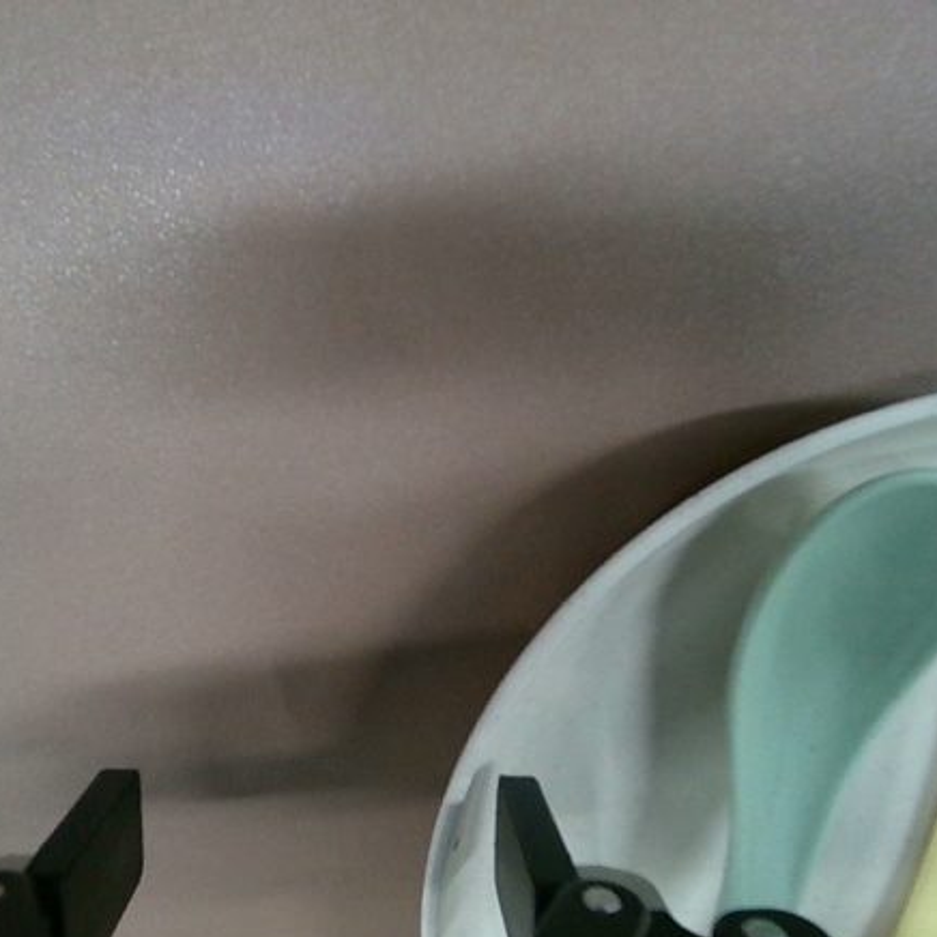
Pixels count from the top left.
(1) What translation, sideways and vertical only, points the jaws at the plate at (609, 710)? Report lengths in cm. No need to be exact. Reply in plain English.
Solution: The offset is 6 centimetres to the right and 3 centimetres up.
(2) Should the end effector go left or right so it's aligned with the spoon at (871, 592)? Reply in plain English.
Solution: Right, no doubt.
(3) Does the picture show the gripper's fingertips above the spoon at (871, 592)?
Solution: No.
